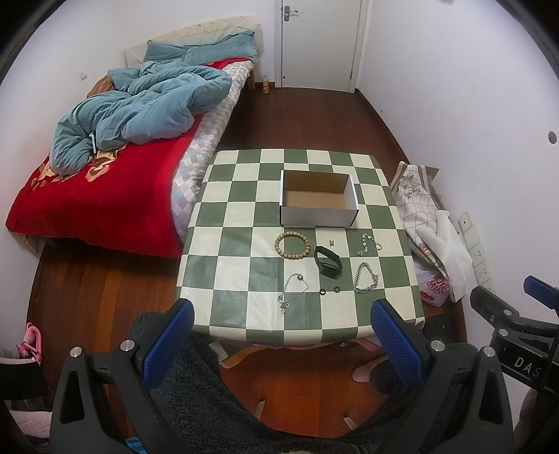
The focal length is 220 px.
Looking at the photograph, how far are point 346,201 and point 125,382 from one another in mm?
580

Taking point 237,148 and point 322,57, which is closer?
point 237,148

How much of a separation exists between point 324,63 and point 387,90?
88.8cm

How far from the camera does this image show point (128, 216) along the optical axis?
601mm

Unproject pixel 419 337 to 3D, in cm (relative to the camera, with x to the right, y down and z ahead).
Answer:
(5.9, 4.3, 7.0)

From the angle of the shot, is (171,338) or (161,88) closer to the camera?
(171,338)

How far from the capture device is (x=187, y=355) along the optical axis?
0.31 m

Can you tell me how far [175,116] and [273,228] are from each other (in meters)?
0.53

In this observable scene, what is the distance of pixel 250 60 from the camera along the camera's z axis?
1435 mm

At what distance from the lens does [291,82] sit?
201.2cm

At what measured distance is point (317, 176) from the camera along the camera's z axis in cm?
53.7

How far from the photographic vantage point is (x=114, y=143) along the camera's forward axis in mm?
656

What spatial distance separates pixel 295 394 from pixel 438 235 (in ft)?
2.88

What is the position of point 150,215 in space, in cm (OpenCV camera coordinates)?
(-42.4, -7.0, 59.8)

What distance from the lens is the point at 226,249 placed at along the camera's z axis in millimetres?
488

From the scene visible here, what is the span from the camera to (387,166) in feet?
4.47

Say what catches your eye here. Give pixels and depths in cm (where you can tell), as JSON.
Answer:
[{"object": "white door", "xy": [319, 42]}, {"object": "bed", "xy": [104, 196], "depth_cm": 54.4}, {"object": "empty white cardboard box", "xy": [318, 201], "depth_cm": 56.6}, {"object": "black wristband", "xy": [327, 261], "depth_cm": 47.8}, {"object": "green-and-cream checkered table", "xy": [244, 258], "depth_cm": 47.9}, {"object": "thin silver necklace", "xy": [292, 292]}]

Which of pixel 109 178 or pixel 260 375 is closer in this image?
pixel 109 178
